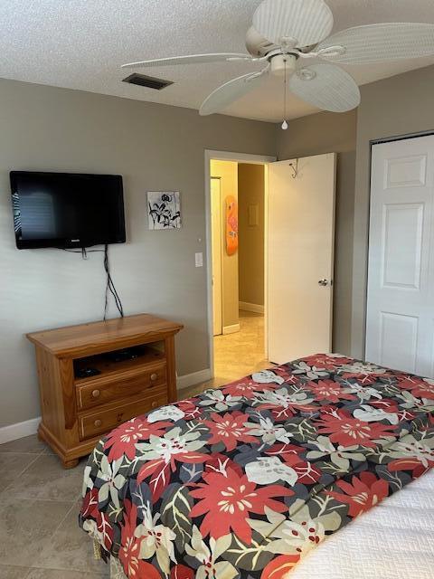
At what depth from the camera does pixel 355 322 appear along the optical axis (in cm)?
343

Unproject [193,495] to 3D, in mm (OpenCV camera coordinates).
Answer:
(-76, 649, 1346)

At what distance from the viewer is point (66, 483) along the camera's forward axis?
2.51 m

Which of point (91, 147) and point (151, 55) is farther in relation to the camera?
point (91, 147)

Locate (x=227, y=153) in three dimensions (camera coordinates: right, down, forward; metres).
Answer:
(0.10, -1.26, 3.96)

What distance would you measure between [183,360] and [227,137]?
210cm

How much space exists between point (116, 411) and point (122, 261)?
46.5 inches

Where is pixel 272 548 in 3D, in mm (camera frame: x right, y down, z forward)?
(147, 684, 1127)

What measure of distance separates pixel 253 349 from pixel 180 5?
381cm

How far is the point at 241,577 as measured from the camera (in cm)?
110

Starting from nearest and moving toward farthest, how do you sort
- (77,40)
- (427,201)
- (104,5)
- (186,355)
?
(104,5), (77,40), (427,201), (186,355)

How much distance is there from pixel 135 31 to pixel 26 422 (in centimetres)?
262

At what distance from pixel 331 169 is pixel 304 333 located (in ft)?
5.02

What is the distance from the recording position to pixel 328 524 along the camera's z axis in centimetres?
119

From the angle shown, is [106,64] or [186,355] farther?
[186,355]

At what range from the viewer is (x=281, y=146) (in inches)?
169

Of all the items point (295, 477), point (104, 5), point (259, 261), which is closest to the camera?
point (295, 477)

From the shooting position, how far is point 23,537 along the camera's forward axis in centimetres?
209

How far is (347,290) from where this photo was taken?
12.5 feet

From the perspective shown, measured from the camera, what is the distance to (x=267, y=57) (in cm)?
162

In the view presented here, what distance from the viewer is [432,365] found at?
2.98 meters

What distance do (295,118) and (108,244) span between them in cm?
219

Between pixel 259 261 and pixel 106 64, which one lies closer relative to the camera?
pixel 106 64
